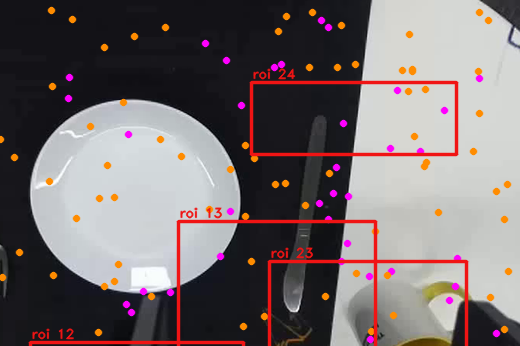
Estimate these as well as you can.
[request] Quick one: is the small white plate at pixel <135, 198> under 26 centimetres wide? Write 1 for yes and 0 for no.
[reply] 1
